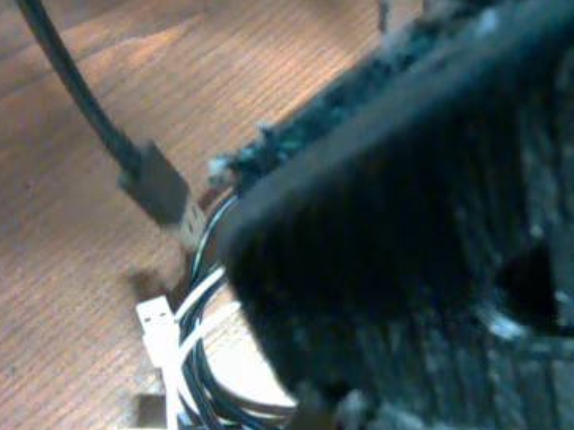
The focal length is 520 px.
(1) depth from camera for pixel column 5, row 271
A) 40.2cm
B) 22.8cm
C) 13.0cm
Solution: B
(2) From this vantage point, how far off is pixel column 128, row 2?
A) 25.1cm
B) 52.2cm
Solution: A
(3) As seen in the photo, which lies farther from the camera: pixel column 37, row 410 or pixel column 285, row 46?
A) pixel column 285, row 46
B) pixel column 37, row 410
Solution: A
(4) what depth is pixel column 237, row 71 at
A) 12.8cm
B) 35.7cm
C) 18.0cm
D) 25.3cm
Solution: D
